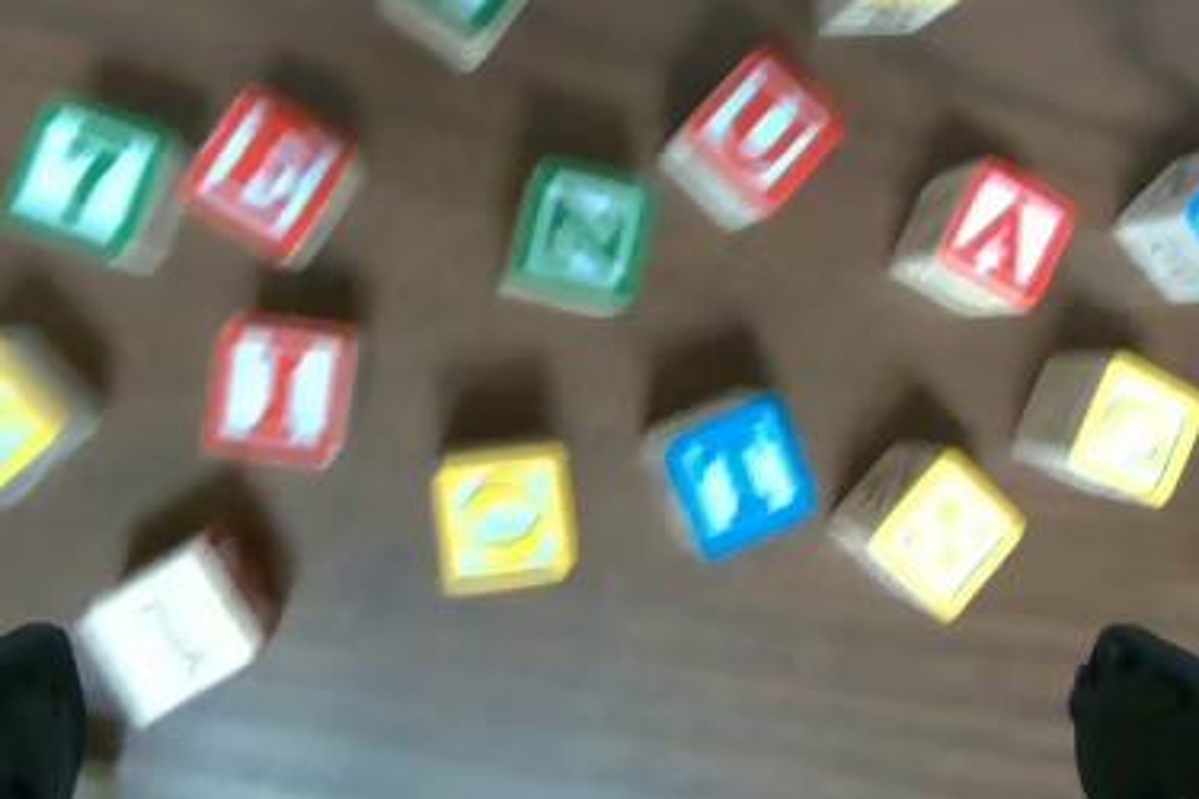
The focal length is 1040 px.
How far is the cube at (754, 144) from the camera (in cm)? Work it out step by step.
Physical size ≈ 3.0 cm
Opposite edges: (706, 99), (798, 184)
Size in the image = √((798 - 706)² + (184 - 99)²) = 125 px
Distance = focal length · physical size / size in the image = 1040 · 3.0 / 125 = 25.0 cm
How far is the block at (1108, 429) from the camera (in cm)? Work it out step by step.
Physical size ≈ 3.6 cm
Opposite edges: (1080, 486), (1143, 360)
Size in the image = √((1143 - 1080)² + (486 - 360)²) = 141 px
Distance = focal length · physical size / size in the image = 1040 · 3.6 / 141 = 26.6 cm
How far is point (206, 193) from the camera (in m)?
0.237
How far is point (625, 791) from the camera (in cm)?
27.4
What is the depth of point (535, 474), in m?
0.243
